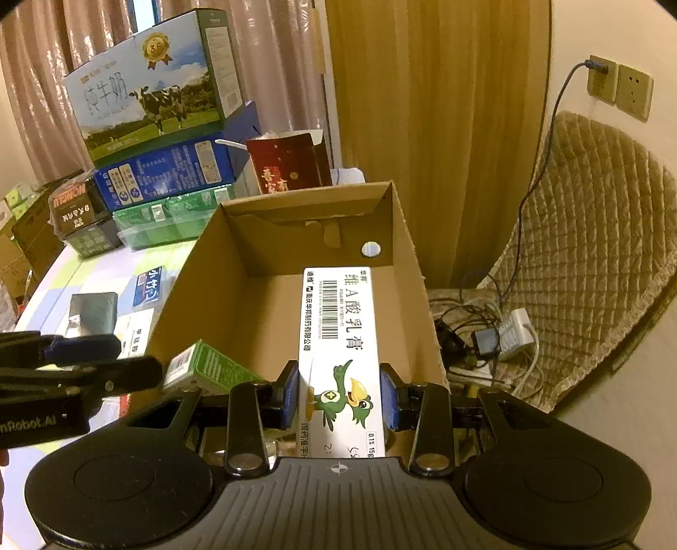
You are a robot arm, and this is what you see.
In this photo, of the long white ointment box at (x=339, y=339) and the padded chair at (x=595, y=254), the one closer to the camera is the long white ointment box.
Of the point at (x=292, y=240) and the open cardboard box at (x=212, y=271), the one sitting further away is the point at (x=292, y=240).
Looking through the camera, the point at (x=562, y=228) is about 21 inches away.
